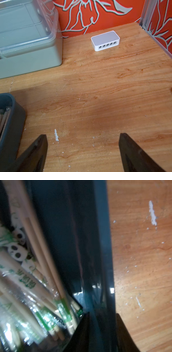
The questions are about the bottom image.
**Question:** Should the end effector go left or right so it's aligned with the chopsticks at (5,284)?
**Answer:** From the hand's current position, the chopsticks at (5,284) is to the left.

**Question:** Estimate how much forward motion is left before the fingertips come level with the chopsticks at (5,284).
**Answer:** To be level with the chopsticks at (5,284), the gripper must still advance 0.3 in.

